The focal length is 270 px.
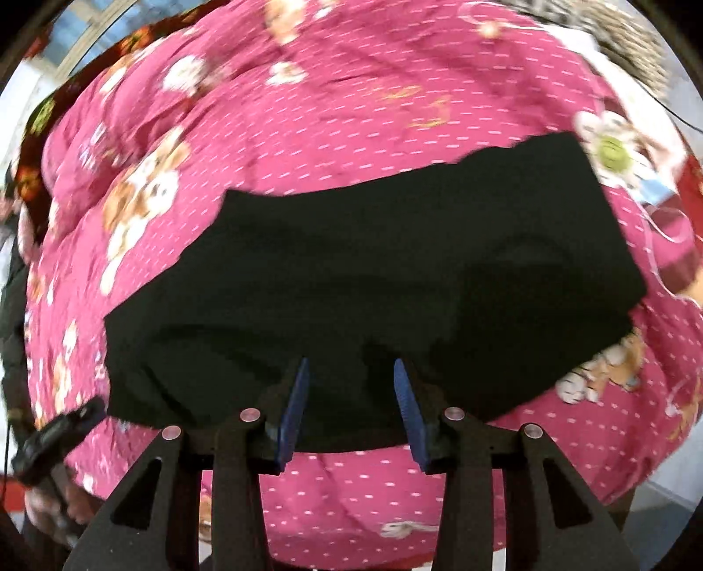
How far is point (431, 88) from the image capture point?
21.7 cm

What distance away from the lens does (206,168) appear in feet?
0.852

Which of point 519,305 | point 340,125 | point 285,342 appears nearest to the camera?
point 519,305

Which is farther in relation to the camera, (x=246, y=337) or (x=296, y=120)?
(x=296, y=120)

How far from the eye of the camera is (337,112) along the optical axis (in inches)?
9.18

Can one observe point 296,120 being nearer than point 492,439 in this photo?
No

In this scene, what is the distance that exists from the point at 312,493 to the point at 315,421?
0.068m

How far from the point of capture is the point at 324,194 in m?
0.209

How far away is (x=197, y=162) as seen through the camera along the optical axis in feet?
0.883

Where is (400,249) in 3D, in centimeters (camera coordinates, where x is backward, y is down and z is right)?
(-18.8, -3.2, 3.6)

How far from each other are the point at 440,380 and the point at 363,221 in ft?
0.416

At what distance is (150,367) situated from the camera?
242mm

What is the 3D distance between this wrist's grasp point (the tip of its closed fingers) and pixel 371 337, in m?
0.055

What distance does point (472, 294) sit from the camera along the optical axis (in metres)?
0.168

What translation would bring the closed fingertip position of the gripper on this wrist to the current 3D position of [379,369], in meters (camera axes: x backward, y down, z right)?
(-0.047, 0.013, 0.019)

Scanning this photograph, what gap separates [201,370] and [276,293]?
4.28 inches

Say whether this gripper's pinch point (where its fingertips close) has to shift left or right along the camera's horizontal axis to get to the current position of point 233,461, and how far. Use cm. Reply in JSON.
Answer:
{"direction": "left", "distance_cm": 3.2}

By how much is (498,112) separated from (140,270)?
18.10 inches

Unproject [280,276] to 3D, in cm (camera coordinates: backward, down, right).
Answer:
(-20.9, -1.5, -5.5)

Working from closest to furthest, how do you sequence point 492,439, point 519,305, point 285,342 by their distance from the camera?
point 492,439
point 519,305
point 285,342

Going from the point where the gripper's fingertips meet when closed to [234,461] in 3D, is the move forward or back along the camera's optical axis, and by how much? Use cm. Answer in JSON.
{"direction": "back", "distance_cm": 7.2}

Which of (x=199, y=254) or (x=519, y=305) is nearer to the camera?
(x=519, y=305)

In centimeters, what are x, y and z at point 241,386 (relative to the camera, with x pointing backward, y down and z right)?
(-20.3, 7.6, -9.1)

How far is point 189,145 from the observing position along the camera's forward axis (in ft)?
0.910

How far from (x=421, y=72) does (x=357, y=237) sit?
231mm

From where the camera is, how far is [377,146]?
0.725ft

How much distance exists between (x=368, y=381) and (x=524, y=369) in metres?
0.107
